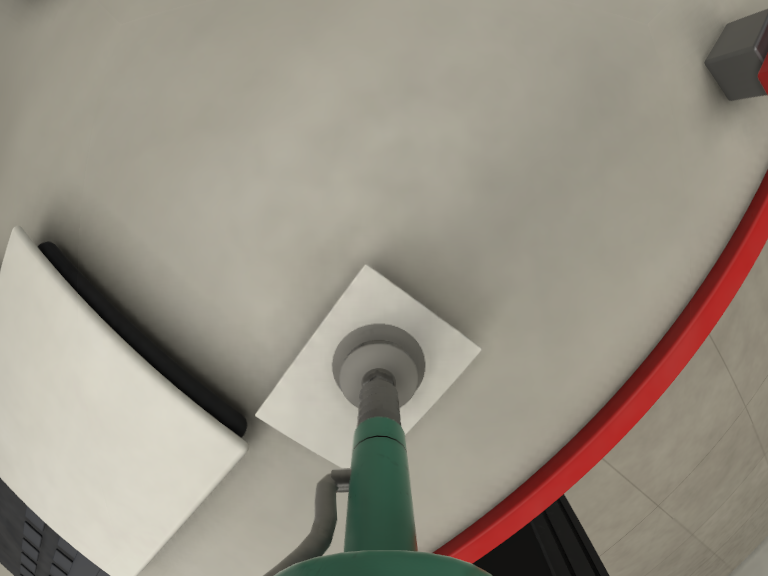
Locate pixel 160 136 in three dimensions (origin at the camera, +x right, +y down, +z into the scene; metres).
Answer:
(-0.125, -0.085, 0.182)

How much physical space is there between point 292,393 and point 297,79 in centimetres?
16.0

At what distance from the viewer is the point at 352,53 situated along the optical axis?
17.6 cm

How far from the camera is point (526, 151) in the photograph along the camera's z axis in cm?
18.9

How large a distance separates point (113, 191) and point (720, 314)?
398mm

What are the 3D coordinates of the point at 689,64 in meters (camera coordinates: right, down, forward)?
(0.203, -0.149, 0.173)

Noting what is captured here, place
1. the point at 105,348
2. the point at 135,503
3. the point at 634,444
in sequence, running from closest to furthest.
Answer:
the point at 105,348 → the point at 135,503 → the point at 634,444

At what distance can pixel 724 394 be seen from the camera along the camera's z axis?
112.7cm

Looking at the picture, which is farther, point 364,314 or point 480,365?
point 480,365

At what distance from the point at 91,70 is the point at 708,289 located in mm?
424

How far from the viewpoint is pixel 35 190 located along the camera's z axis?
185mm

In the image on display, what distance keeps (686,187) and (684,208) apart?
0.01 metres

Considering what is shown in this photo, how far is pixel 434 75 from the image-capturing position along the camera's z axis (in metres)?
0.18

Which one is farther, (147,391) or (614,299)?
(614,299)

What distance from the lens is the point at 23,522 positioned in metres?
0.24

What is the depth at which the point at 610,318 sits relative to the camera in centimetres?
21.2

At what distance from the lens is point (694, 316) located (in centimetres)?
19.8

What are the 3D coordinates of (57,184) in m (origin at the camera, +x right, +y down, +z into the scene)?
(-0.212, -0.067, 0.185)

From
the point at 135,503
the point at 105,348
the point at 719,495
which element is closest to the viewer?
the point at 105,348

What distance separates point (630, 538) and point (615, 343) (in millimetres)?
1859

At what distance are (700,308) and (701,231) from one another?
2.04 inches

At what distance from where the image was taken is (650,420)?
1130mm
